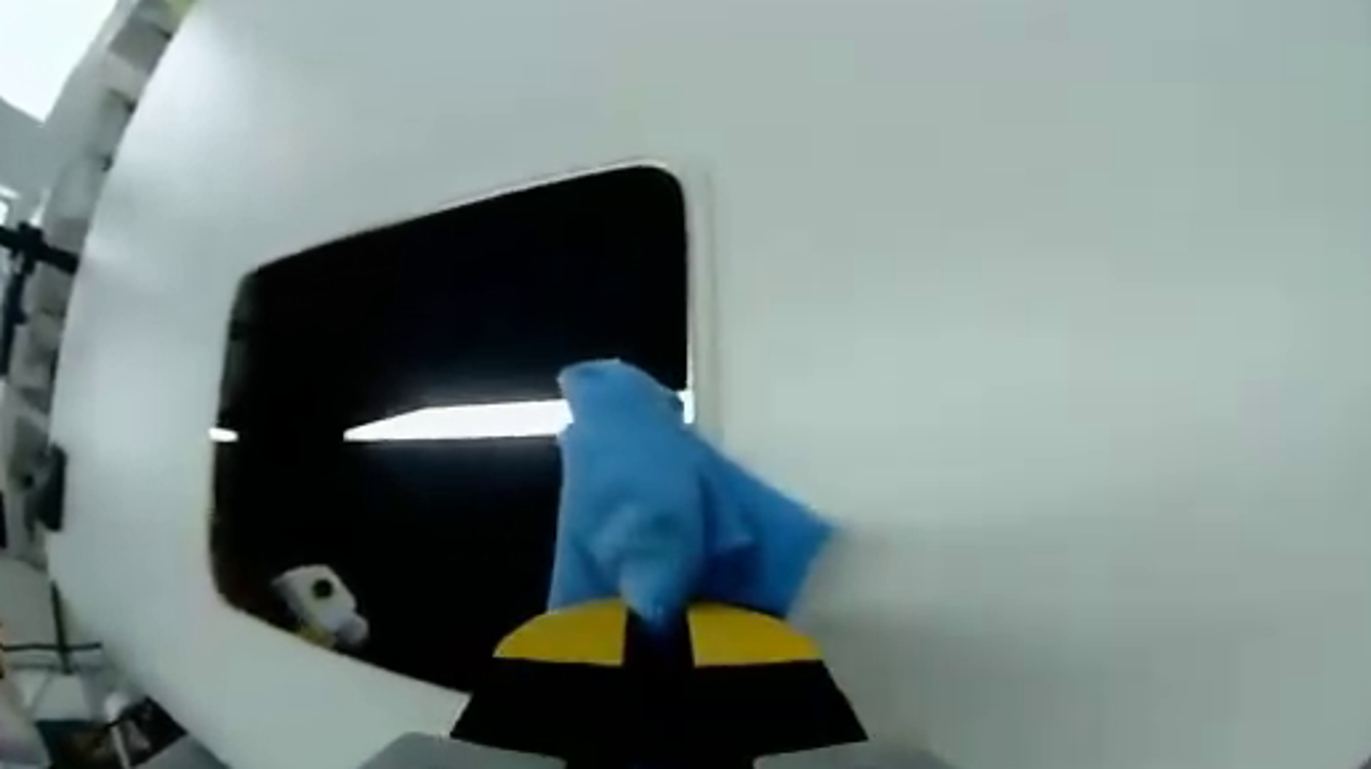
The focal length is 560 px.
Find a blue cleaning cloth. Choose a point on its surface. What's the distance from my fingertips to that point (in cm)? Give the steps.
Where the fingertips would meet: pixel (677, 578), depth ≈ 12.8 cm
Blue cleaning cloth: pixel (666, 525), depth ≈ 10.5 cm
Forward = object depth - fingertip depth = 10.5 - 12.8 = -2.3 cm
Right of the fingertips ≈ -0.4 cm
Down from the fingertips ≈ -2.1 cm
Distance = sqrt(forward^2 + right^2 + down^2) = sqrt((-2.3)^2 + (-0.4)^2 + (-2.1)^2) = 3.1 cm
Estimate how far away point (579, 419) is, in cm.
12.2
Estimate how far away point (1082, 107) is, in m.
0.120
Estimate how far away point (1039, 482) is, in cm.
10.8
